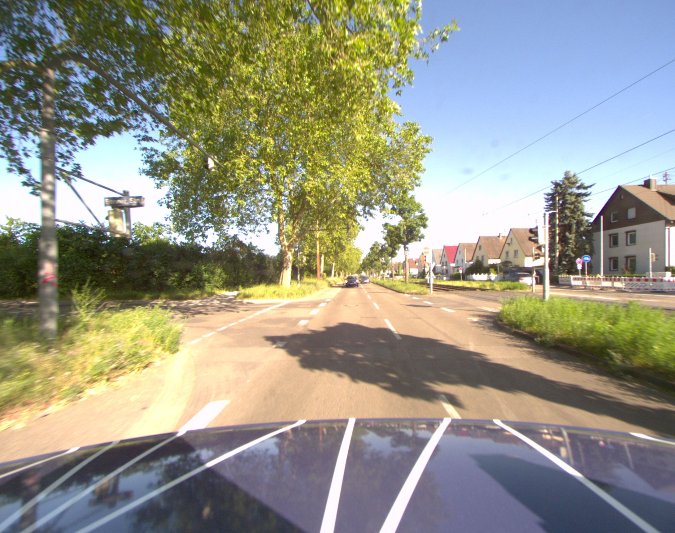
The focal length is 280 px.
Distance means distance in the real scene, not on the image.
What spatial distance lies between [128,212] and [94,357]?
11.2 feet

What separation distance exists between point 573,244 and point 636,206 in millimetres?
6446

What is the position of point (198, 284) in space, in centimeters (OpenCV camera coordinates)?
(-922, 125, 1928)

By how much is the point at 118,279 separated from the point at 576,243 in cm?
4452

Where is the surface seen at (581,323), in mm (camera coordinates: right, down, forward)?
(5222, 1229, 5706)

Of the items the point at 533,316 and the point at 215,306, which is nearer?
the point at 533,316

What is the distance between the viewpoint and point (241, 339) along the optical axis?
294 inches

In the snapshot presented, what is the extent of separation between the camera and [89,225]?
5.53 metres

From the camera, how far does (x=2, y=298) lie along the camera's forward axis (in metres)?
15.5

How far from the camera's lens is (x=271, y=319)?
10362mm

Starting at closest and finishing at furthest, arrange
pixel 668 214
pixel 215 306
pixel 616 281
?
1. pixel 215 306
2. pixel 616 281
3. pixel 668 214

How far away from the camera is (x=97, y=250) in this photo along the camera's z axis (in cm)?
1646

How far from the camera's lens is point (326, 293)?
24617 mm

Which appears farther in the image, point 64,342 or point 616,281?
point 616,281

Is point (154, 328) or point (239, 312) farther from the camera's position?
point (239, 312)

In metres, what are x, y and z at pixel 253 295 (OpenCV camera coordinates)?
(-5.04, 1.80, 17.32)

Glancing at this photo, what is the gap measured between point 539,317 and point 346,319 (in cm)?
583

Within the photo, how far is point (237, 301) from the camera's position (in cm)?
1689

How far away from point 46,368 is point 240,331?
4.62 m

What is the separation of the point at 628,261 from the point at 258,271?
40.8m

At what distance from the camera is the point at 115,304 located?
48.3 feet

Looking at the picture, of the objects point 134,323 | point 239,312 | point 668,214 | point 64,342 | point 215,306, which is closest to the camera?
point 64,342

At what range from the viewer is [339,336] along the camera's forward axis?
752cm
